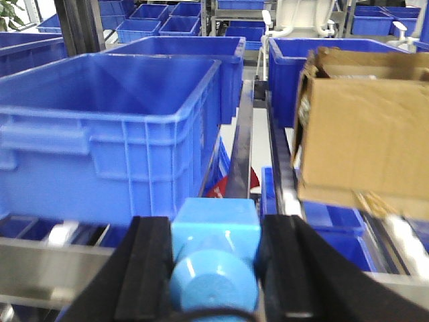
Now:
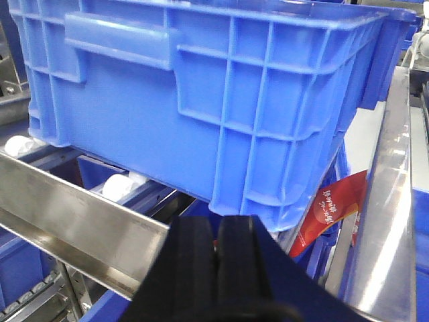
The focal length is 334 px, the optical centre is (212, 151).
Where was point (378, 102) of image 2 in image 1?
[232, 118]
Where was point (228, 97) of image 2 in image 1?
[129, 163]
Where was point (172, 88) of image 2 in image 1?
[90, 162]
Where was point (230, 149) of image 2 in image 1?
[137, 192]
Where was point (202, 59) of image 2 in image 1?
[107, 143]
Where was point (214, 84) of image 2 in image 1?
[118, 156]
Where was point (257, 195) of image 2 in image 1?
[160, 215]
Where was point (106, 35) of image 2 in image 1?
[37, 139]
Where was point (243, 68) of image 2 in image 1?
[135, 147]
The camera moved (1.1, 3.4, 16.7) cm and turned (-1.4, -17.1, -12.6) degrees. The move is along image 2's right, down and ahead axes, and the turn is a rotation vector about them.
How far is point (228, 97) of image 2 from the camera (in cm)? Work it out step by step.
Same point in image 1: (129, 163)
Lens distortion: small
Corrected for the turn = (129, 163) rotated by (1.4, 17.1, 12.6) degrees = (230, 148)
Parallax in y = 148 − 97 = 51 px
Pixels from centre = 148 − 151 = -3 px
Depth = (focal length × move down − pixels from centre × move ahead) / parallax = (334 × 3.4 − (-3) × 16.7) / 51 = (1135.6 − (-50.1)) / 51 = 1185.7 / 51 = 23.2 cm
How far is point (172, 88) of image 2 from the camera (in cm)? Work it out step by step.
Same point in image 1: (90, 162)
Lens distortion: small
Corrected for the turn = (90, 162) rotated by (1.4, 17.1, 12.6) degrees = (195, 139)
Parallax in y = 139 − 88 = 51 px
Pixels from centre = 139 − 151 = -12 px
Depth = (focal length × move down − pixels from centre × move ahead) / parallax = (334 × 3.4 − (-12) × 16.7) / 51 = (1135.6 − (-200.4)) / 51 = 1336 / 51 = 26.2 cm
